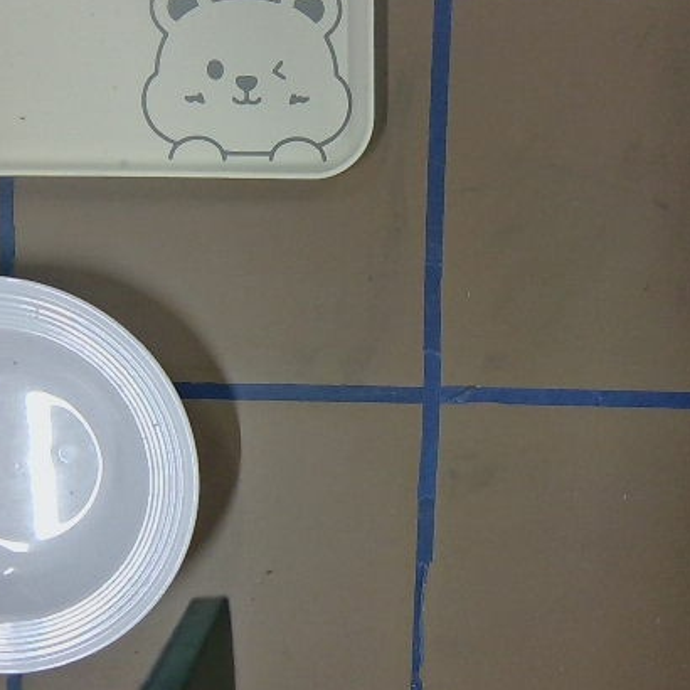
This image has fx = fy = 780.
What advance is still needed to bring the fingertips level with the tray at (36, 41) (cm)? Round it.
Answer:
Something like 29 cm.
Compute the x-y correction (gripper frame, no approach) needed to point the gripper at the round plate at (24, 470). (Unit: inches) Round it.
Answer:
You'd move 9 in to the left and 2 in down.
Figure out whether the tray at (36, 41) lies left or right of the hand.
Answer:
Easy: left.
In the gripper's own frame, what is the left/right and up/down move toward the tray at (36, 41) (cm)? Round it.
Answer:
The in-plane displacement from the gripper axis to the tray at (36, 41) amounts to 22 cm to the left and 18 cm up.
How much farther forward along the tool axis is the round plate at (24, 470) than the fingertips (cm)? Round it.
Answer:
Still 29 cm.
